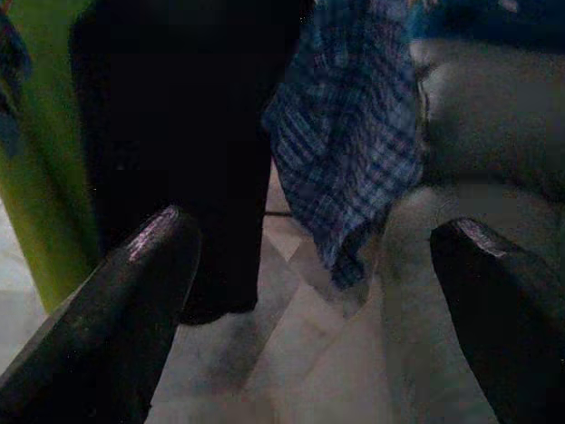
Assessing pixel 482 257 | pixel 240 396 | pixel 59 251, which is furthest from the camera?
pixel 240 396

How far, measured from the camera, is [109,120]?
40.8 cm

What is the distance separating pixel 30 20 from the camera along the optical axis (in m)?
0.429

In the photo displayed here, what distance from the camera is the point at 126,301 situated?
0.063 metres

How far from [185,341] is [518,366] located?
2.923 ft

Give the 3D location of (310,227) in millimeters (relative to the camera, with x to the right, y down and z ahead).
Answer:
(44, 24, 570)

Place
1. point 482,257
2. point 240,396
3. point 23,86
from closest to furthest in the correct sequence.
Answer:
point 482,257, point 23,86, point 240,396

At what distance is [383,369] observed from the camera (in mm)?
856

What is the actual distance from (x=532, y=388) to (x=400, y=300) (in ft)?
1.655

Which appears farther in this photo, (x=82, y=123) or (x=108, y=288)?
(x=82, y=123)

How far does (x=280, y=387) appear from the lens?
81.4cm

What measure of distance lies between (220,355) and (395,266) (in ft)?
1.606

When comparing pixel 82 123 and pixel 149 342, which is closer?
pixel 149 342

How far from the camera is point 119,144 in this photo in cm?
43.0

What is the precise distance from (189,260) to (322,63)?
421mm

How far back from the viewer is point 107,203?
0.453 meters

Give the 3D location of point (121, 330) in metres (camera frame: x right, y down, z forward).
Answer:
(-0.027, 0.020, 0.061)

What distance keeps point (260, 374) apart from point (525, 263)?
0.843 meters

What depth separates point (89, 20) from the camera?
1.148ft

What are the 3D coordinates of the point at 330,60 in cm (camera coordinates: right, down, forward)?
(6.0, -18.8, 45.1)

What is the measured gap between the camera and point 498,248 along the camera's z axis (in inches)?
3.08

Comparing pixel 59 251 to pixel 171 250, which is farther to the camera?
pixel 59 251

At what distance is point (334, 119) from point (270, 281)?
0.629 m
